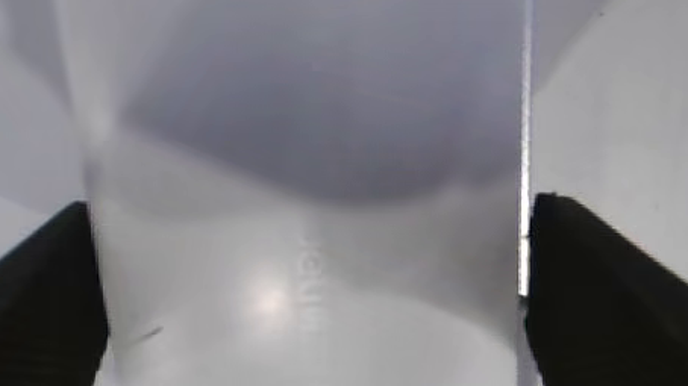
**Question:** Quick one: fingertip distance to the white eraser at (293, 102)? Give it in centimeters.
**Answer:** It's 3.0 centimeters.

